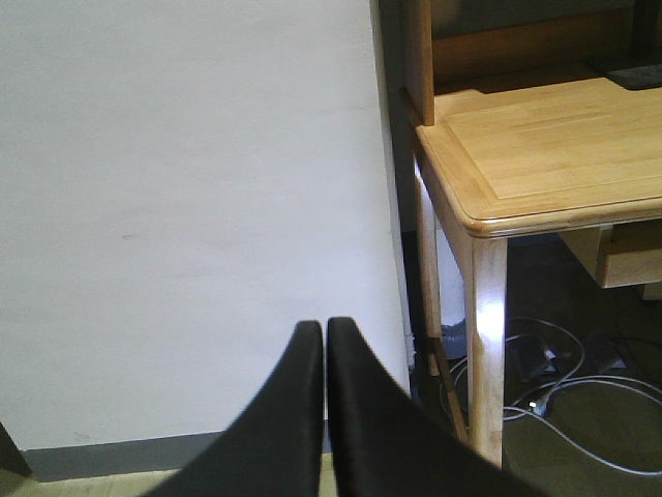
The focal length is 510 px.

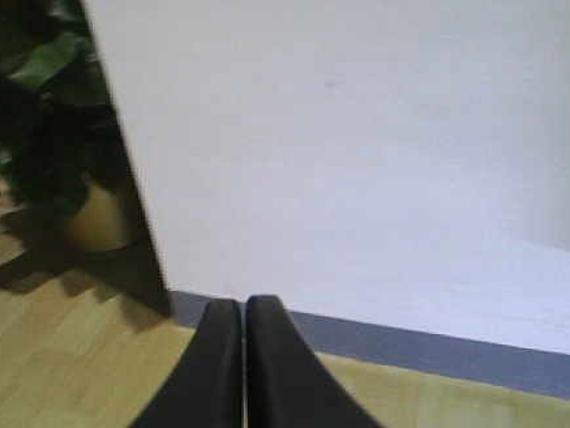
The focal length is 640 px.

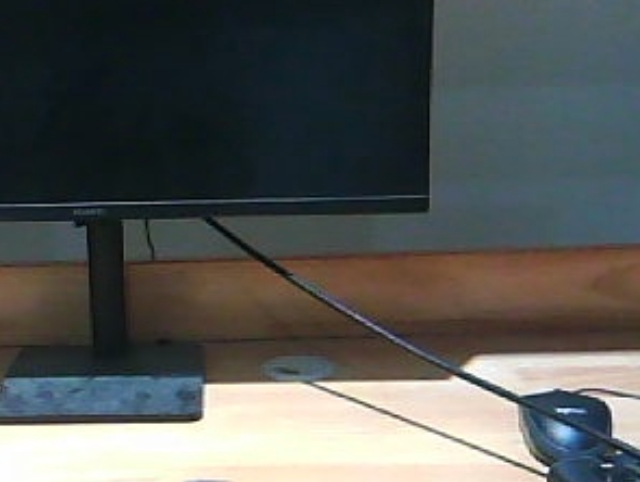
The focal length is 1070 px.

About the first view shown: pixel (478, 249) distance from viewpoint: 0.567 m.
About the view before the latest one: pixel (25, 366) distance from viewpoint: 1.503 m.
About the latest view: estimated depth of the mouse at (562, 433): 0.804 m.
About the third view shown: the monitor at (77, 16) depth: 0.841 m.
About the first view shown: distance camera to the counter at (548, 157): 0.631 m.
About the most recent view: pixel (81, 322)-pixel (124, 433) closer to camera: Pixel (124, 433).
